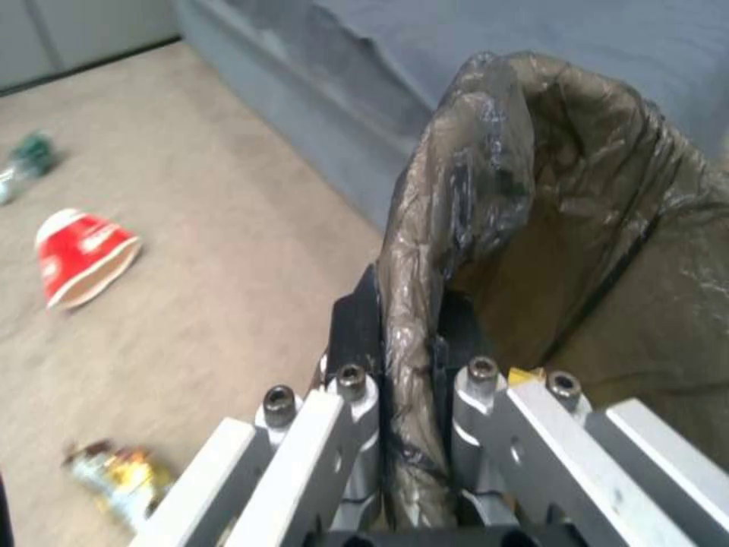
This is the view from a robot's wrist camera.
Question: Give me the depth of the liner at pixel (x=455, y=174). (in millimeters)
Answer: 120 mm

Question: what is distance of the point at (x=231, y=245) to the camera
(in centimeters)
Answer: 69.8 cm

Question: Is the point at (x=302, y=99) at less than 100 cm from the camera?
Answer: yes

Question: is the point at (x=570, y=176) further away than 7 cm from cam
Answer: yes

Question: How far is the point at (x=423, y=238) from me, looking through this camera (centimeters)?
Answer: 11.5 cm

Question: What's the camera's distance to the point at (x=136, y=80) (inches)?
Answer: 43.2 in

